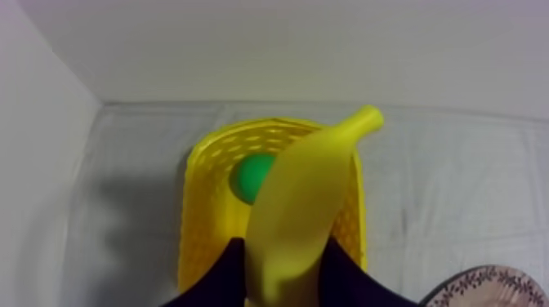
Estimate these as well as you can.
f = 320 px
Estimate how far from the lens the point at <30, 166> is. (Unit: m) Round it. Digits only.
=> 0.35
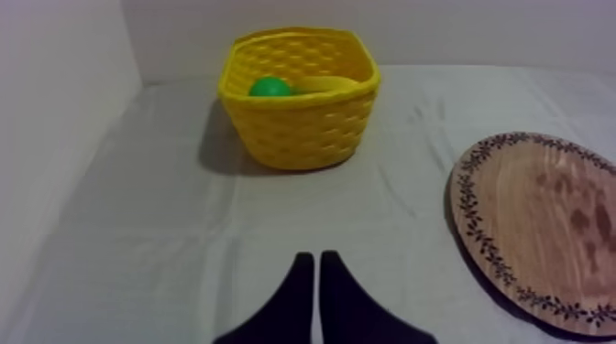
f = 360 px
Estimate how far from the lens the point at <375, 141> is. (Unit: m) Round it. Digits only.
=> 0.47
